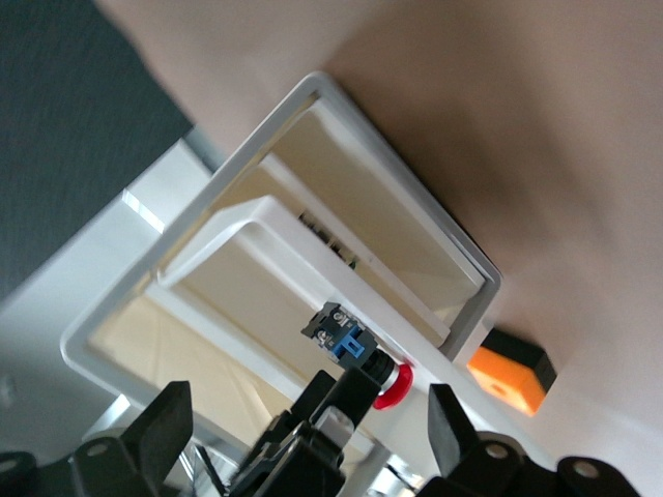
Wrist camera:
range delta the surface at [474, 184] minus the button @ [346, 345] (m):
0.084
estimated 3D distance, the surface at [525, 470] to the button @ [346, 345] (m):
0.151
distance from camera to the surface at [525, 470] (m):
0.101
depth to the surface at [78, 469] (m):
0.096
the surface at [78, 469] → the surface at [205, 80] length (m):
0.536
